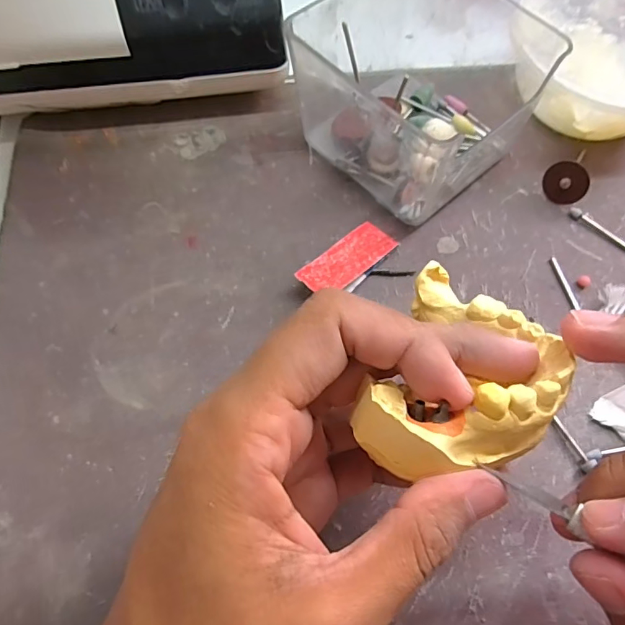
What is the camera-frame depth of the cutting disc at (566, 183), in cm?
24.9
